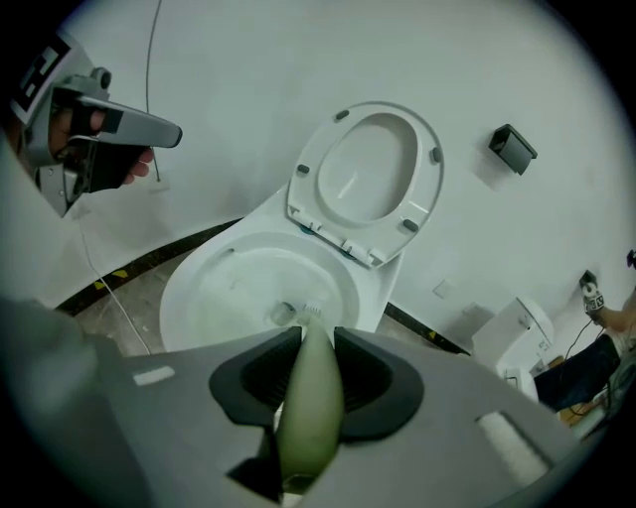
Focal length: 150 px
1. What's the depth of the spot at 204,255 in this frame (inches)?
10.4
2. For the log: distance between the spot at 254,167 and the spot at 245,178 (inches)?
3.3
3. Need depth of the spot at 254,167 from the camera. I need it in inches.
30.8
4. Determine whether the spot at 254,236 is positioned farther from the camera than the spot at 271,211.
No
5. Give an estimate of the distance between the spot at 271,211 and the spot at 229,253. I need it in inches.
6.6
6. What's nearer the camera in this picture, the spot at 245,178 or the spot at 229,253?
spot at 229,253
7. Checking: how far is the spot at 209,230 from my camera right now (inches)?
29.1
